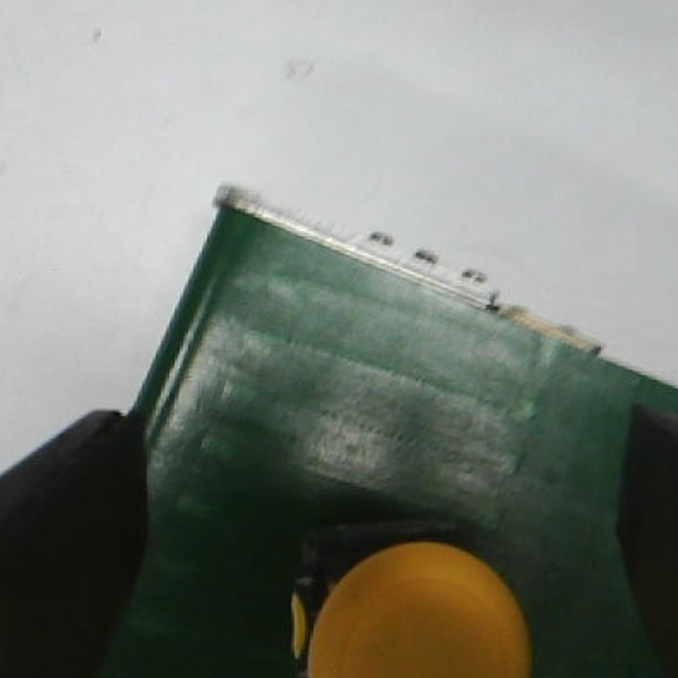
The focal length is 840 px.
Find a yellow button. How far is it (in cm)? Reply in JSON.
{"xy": [420, 639], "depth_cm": 14.7}
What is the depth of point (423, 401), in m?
0.22
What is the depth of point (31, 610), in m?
0.08
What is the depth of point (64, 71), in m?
0.29
